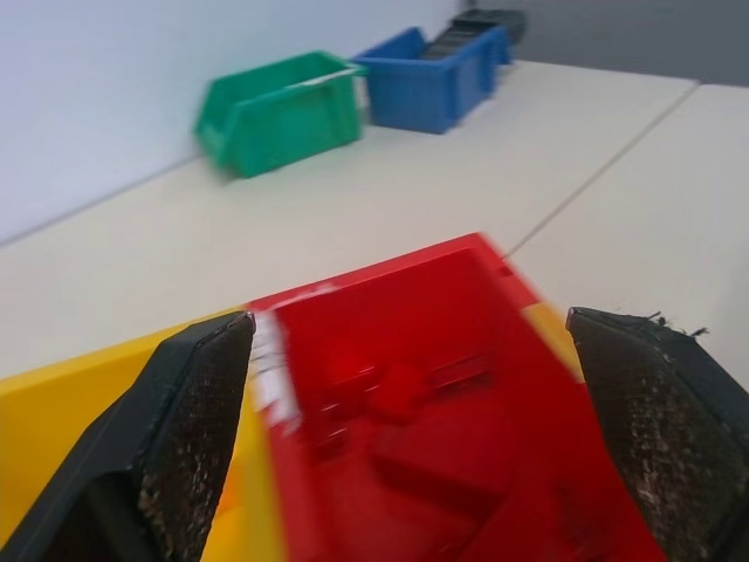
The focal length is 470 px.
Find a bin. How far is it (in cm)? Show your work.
Pixel: (240, 137)
Opposite edges: (199, 137), (353, 93)
Size in pixels = sqrt((353 - 199)^2 + (137 - 93)^2) = 160 px
Physical size: about 20.1 cm
Depth = focal length * physical size / size in pixels = 470 * 20.1 / 160 = 59.0 cm
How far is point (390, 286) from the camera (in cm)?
23.4
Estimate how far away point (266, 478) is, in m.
0.159
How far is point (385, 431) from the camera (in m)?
0.242
